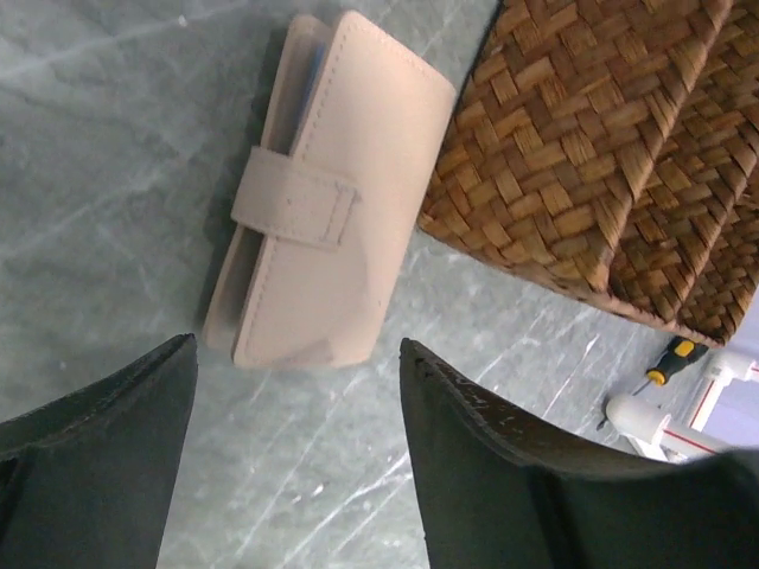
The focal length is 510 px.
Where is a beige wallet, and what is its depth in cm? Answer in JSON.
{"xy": [342, 159], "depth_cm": 14.8}
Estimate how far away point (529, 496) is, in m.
0.06
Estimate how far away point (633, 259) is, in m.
0.25
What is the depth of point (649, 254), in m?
0.24
